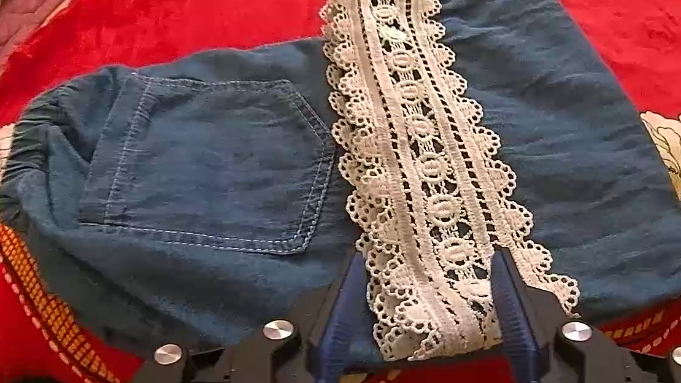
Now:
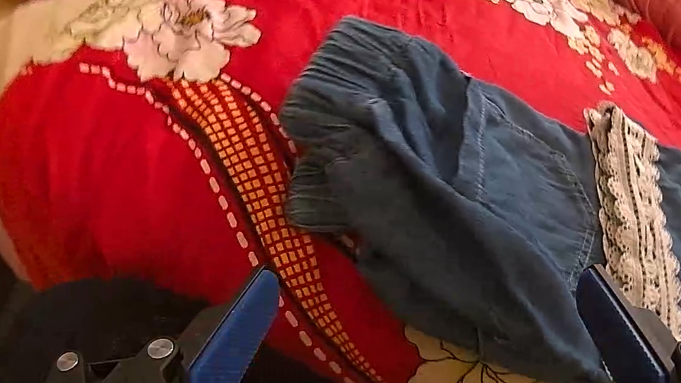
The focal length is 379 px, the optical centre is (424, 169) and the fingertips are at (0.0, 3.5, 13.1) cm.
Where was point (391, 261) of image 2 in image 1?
[78, 313]
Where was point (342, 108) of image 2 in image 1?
[13, 197]
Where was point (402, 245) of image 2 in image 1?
[72, 298]
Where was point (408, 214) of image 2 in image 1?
[61, 264]
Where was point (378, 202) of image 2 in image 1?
[49, 262]
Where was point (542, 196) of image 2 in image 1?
[252, 147]
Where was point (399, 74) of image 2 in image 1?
[50, 132]
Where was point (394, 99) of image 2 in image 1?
[47, 160]
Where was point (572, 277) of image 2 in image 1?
[297, 232]
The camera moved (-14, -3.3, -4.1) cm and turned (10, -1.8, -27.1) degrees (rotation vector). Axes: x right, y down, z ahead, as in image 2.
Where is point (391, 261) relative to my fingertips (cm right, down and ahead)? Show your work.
Same point in image 1: (78, 313)
Lens distortion: too large to triangulate
Estimated depth ≈ 14.0 cm
Right of the camera = (x - centre x) · depth / focal length = (391 - 424) · 14.0 / 379 = -1.2 cm
Down from the camera = (y - centre y) · depth / focal length = (261 - 169) · 14.0 / 379 = 3.4 cm
From the fingertips = (right, down, depth) - fingertips = (-1.2, 3.4, 14.0) - (0.0, 3.5, 13.1) = (-1.2, -0.1, 0.9) cm
Would closing now pinch that exact spot? maybe
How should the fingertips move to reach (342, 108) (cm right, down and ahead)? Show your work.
Same point in image 1: (13, 197)
Lens distortion: too large to triangulate
Estimated depth ≈ 14.2 cm
Right of the camera = (x - centre x) · depth / focal length = (342 - 424) · 14.2 / 379 = -3.1 cm
Down from the camera = (y - centre y) · depth / focal length = (108 - 169) · 14.2 / 379 = -2.3 cm
From the fingertips = (right, down, depth) - fingertips = (-3.1, -2.3, 14.2) - (0.0, 3.5, 13.1) = (-3.1, -5.8, 1.1) cm
Would closing now pinch that exact spot? no
